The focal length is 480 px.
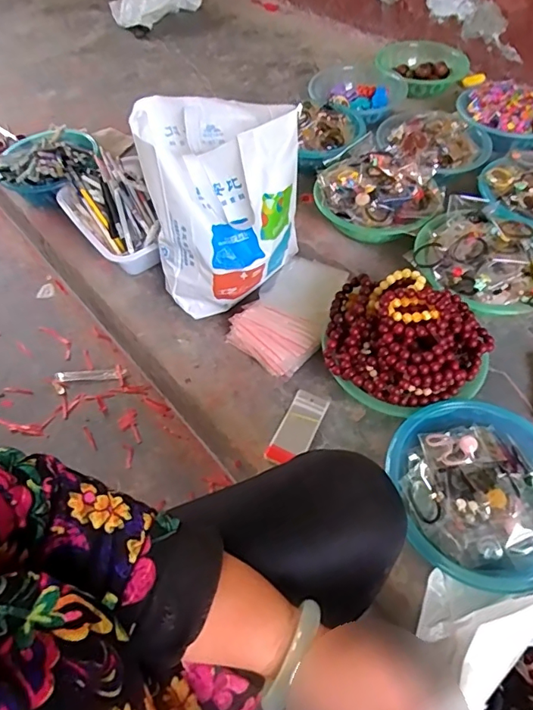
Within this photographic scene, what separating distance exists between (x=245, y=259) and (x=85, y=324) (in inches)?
20.74

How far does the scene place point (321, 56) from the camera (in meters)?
1.38

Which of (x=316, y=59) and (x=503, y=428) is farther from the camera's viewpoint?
(x=316, y=59)

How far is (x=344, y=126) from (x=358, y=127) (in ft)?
0.11

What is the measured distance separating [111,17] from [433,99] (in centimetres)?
118.5

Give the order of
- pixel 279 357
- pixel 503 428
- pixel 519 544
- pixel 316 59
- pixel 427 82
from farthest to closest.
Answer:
pixel 316 59 → pixel 427 82 → pixel 279 357 → pixel 503 428 → pixel 519 544

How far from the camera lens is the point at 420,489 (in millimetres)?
640

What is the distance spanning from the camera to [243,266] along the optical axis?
2.484 feet

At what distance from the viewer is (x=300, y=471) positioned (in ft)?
1.55

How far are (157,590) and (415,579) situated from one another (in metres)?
0.40

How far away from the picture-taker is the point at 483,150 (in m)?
1.01

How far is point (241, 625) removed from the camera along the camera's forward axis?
1.174ft

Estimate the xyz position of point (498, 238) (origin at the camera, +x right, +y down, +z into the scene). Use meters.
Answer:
(0.392, -0.198, 0.805)

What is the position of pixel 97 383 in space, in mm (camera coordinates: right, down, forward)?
(-359, 57, 1030)

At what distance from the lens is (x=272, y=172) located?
688 mm

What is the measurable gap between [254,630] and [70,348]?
34.45 inches

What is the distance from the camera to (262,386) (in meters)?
0.79

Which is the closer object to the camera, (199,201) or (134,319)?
(199,201)

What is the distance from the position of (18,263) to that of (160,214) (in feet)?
2.36

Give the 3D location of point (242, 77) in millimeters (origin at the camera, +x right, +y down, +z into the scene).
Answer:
(-72, -844, 1391)

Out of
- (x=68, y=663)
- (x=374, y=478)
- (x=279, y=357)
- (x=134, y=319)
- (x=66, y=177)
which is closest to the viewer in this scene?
(x=68, y=663)

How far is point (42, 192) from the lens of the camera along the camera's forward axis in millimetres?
1020

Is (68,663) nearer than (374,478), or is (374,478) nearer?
(68,663)
